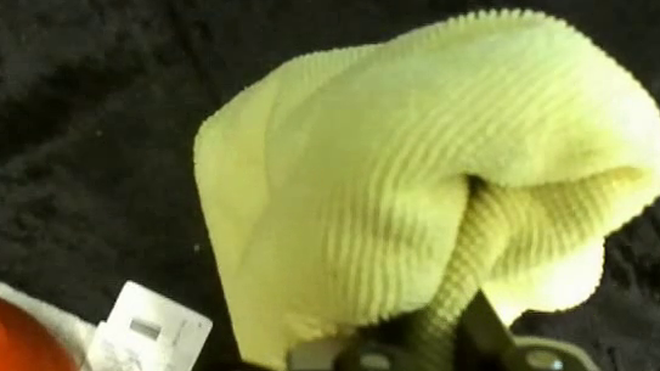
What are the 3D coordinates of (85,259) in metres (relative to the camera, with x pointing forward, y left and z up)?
(0.288, 0.081, -0.025)

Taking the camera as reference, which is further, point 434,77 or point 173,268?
point 173,268

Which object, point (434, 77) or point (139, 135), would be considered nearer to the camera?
point (434, 77)

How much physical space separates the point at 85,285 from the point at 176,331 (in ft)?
0.113

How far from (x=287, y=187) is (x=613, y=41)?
19.4 centimetres

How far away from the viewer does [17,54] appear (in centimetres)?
27.0

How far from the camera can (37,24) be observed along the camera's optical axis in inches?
10.60

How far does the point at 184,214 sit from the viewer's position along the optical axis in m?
0.291

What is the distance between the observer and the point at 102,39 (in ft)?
0.900

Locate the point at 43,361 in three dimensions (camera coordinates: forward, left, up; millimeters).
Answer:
(243, 81, -50)

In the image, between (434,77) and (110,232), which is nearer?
(434,77)

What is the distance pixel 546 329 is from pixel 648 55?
0.101 m

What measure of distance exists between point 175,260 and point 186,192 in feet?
0.077

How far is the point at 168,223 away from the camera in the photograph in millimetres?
291

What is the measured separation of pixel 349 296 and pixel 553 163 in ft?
0.122

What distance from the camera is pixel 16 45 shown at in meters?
0.269

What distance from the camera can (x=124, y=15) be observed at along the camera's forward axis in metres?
0.274

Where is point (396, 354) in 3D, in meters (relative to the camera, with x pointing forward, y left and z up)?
(0.132, -0.010, -0.025)

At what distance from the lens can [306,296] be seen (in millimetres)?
148

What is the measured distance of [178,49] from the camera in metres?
0.280

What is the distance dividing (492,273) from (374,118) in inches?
1.46
